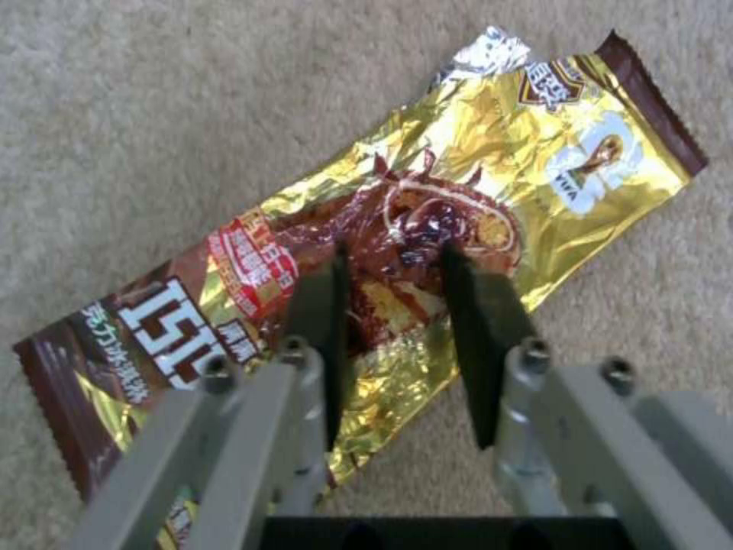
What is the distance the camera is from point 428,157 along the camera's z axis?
12.0cm

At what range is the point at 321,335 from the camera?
8.3 cm

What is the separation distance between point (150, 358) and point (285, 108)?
73mm

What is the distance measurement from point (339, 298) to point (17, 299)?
97 mm

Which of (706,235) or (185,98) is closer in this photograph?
(185,98)

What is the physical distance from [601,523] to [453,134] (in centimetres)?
9.2

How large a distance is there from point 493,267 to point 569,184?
0.112 ft

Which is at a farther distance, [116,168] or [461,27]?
[461,27]

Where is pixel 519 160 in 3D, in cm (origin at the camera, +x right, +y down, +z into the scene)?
(4.9, -2.9, 12.0)

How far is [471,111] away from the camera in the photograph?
0.122 meters

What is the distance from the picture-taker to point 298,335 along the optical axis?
0.084 m

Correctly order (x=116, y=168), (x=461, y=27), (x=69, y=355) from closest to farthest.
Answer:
(x=69, y=355) → (x=116, y=168) → (x=461, y=27)

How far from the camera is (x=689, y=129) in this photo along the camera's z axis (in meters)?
0.157

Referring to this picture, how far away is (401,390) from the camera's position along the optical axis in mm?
111

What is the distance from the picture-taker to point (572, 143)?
120 mm

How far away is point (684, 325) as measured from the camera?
0.479ft

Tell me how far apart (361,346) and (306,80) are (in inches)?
2.89

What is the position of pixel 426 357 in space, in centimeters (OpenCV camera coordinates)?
(1.8, 1.8, 11.3)

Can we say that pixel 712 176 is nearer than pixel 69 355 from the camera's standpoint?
No

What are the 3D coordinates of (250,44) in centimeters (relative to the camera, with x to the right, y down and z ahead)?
(-4.1, -6.1, 12.9)

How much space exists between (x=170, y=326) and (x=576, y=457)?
10.0 cm

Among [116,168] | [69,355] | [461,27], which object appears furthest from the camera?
[461,27]

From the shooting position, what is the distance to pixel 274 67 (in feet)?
0.425
